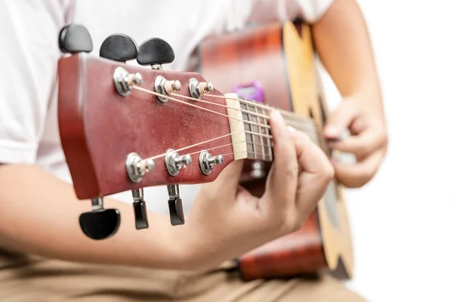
What's the span of the fret wire at (252, 130) along its longest direction? Answer: about 1.9 inches
gripper aperture needed for the red-brown headstock at (132, 128)? Answer: about 3.2 inches
With the gripper opened to 2 inches, will the tuning peg at (100, 221) fit between the fingers? Write 1 for yes and 0 for no. Answer: 1
